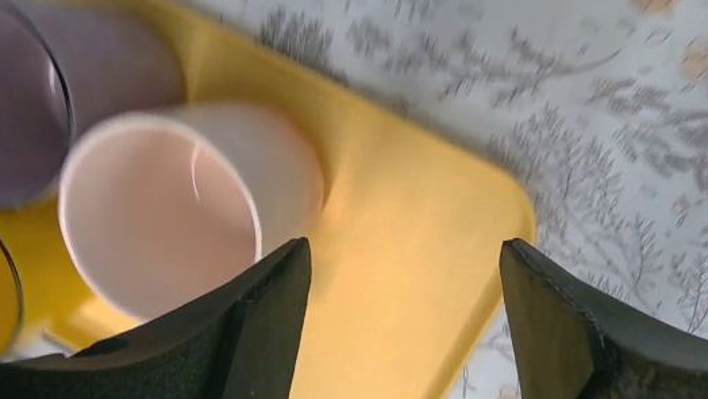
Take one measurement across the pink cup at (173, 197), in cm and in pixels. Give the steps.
Real span ≈ 11.1 cm
Endpoints: (67, 250), (300, 134)
Apparent span = √((300 − 67)² + (250 − 134)²) = 260 px
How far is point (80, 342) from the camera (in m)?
0.329
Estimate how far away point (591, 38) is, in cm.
24.6
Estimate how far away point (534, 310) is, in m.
0.112
